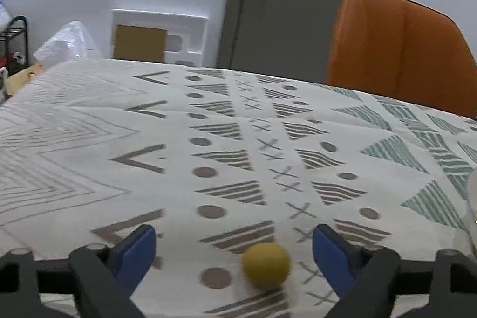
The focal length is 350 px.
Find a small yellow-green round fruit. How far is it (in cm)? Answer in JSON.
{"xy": [266, 263], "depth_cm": 18.3}
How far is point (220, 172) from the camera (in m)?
0.268
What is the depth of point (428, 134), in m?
0.402
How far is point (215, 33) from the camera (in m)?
1.589
